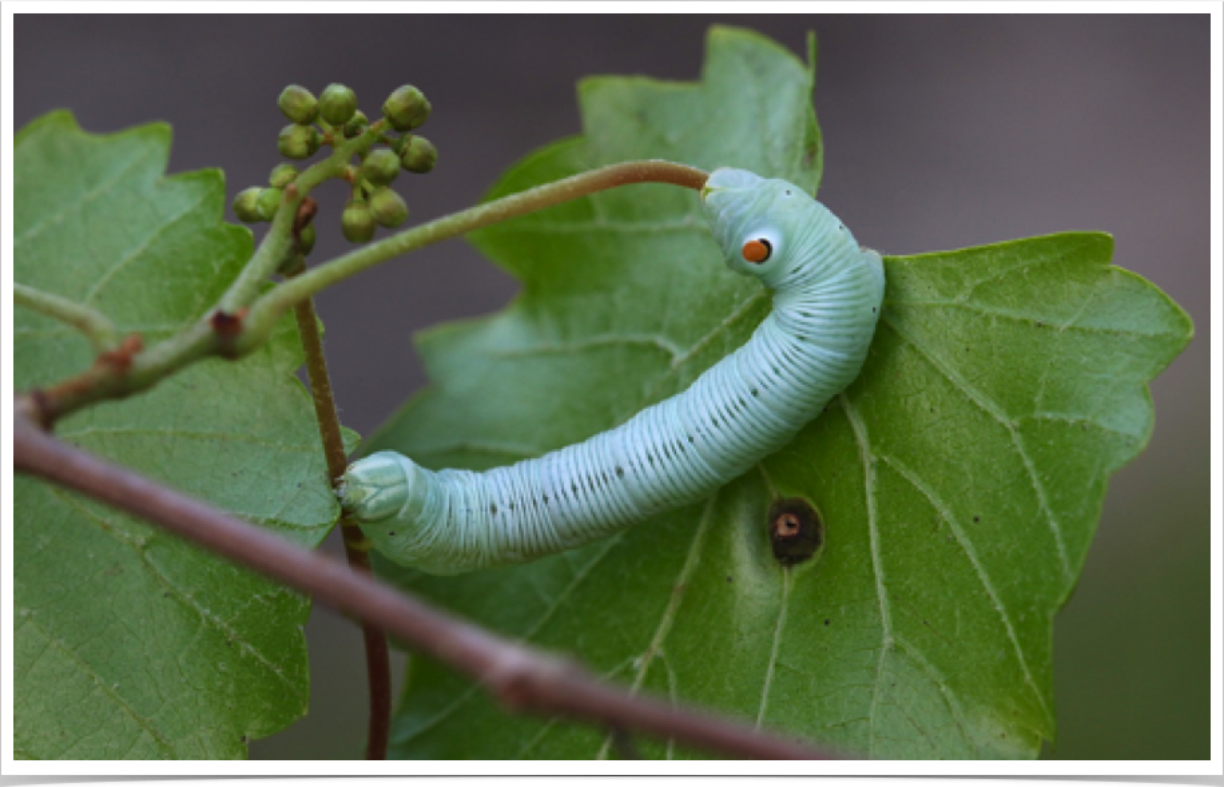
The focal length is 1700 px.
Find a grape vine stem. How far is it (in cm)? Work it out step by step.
Location: (394, 611)
Endpoints: (14, 444), (829, 758)
Span in pixels = sqrt((829 - 14)**2 + (758 - 444)**2) = 873 px
True span ~ 4.5 cm
Distance from the camera = focal length * true span / span in pixels = 1700 * 4.5 / 873 = 8.8 cm
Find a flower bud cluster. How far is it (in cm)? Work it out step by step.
Location: (361, 178)
Endpoints: (233, 205), (430, 111)
Span in pixels = sqrt((430 - 233)**2 + (205 - 111)**2) = 218 px
True span ~ 1.5 cm
Distance from the camera = focal length * true span / span in pixels = 1700 * 1.5 / 218 = 11.7 cm
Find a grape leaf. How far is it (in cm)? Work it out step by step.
Location: (877, 469)
Endpoints: (429, 369), (1091, 523)
Span in pixels = sqrt((1091 - 429)**2 + (523 - 369)**2) = 680 px
True span ~ 5.0 cm
Distance from the camera = focal length * true span / span in pixels = 1700 * 5.0 / 680 = 12.5 cm
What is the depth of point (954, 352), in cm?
12.0
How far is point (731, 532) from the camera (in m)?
0.128
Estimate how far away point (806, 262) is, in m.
0.121
